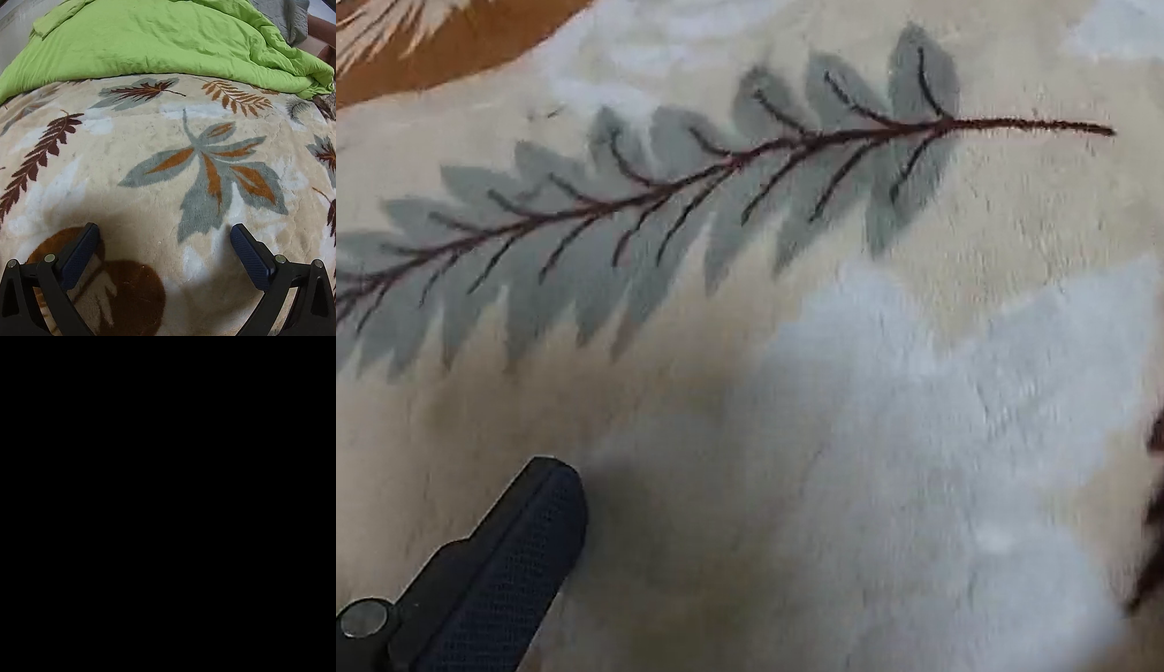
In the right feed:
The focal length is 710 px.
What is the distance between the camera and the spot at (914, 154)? 14.4 cm from the camera.
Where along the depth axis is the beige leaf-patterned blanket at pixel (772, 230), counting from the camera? Depth: 14.2 cm.
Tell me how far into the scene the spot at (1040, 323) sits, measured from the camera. It's roughly 12.2 cm from the lens.
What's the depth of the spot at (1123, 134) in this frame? It's 14.0 cm away.
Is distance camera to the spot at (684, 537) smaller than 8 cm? No.
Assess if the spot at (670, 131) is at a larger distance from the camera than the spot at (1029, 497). Yes.
